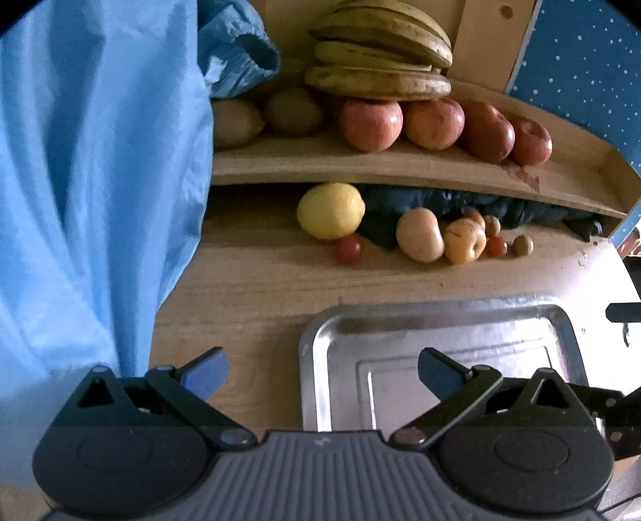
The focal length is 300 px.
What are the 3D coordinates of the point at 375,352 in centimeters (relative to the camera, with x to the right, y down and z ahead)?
(4.2, 6.0, 23.4)

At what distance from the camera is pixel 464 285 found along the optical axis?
0.279m

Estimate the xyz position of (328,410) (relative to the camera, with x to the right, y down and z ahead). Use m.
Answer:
(0.003, 0.098, 0.206)

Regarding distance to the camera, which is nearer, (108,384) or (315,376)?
(108,384)

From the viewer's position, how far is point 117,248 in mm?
168

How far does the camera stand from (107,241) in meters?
0.164

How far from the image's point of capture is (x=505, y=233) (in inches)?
12.76

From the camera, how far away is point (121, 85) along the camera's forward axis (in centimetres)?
13.0

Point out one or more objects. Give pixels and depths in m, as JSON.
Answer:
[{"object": "yellow lemon", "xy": [330, 211], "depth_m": 0.256}, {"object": "wooden counter", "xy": [256, 289], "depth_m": 0.259}]

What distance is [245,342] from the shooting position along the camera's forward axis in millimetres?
232

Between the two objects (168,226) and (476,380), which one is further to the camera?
(168,226)

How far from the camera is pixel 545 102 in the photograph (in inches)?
10.73

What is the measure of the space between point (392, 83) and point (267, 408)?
0.909 feet

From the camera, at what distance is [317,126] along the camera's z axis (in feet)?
0.866

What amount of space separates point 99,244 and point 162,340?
10.4 cm

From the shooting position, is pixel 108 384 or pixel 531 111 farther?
pixel 531 111

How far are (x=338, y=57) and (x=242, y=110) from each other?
0.333 feet

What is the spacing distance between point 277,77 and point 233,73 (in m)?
0.051
